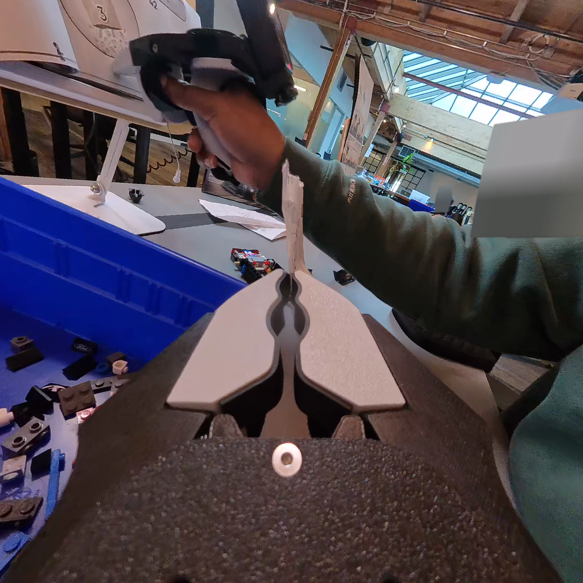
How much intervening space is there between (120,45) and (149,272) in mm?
269

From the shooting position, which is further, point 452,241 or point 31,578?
point 452,241

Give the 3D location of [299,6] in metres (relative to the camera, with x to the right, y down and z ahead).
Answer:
(0.150, -5.306, 4.559)

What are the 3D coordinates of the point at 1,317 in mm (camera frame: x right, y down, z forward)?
(-223, 20, 189)

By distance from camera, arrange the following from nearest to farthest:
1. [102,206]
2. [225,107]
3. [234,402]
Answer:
[234,402] < [225,107] < [102,206]

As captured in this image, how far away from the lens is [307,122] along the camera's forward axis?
4.978 meters

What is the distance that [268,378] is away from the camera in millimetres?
70

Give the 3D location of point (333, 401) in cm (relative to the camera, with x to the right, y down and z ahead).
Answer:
(1.1, 2.9, 6.5)

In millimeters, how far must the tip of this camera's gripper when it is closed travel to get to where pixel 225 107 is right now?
189

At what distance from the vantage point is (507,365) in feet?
6.515

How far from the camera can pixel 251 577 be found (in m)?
0.036

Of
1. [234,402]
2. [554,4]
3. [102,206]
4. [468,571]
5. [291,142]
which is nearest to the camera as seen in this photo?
[468,571]

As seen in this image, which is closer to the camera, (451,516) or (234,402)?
(451,516)

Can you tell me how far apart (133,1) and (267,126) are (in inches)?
7.99

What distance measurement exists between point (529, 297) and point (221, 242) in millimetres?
426

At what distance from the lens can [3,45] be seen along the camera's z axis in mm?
169

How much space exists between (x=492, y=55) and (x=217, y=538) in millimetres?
5977

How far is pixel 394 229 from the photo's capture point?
0.264 m

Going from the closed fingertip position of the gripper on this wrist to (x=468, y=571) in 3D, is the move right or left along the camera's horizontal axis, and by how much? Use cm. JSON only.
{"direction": "right", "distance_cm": 2.8}

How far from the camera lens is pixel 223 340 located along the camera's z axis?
0.082 metres

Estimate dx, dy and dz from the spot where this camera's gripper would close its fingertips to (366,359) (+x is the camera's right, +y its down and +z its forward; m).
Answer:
(0.025, 0.031, -0.067)

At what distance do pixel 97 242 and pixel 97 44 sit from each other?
0.744ft

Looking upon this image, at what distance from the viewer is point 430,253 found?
264 millimetres

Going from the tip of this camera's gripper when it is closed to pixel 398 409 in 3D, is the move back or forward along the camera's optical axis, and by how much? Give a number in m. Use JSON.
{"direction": "back", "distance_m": 0.081}

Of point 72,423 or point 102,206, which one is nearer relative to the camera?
point 72,423

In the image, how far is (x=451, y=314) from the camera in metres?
0.281

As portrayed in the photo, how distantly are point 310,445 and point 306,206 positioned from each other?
9.55 inches
